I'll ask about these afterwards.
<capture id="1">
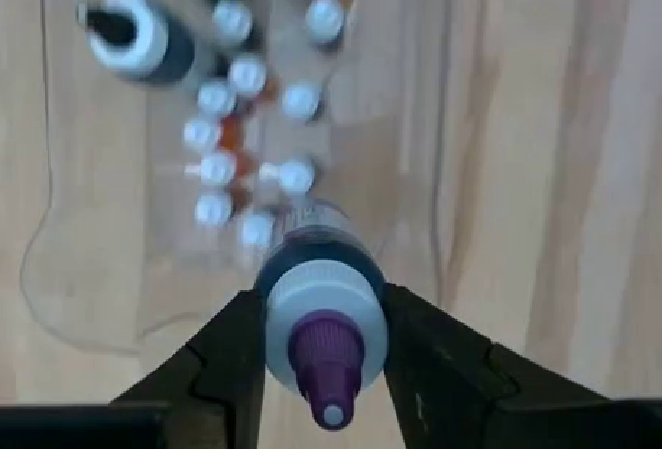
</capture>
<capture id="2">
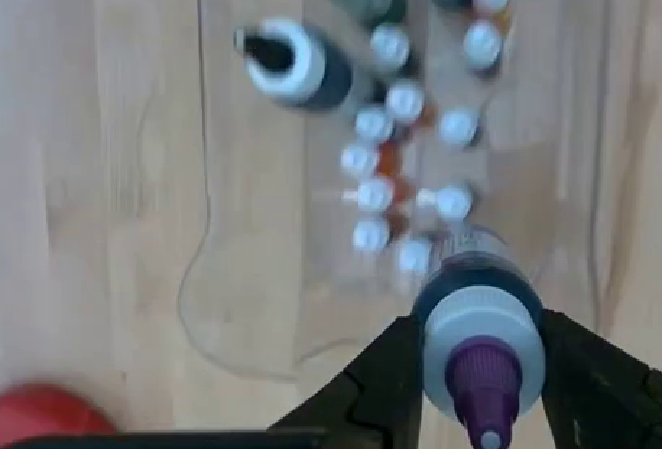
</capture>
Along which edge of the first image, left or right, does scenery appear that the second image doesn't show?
right
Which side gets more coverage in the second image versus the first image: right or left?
left
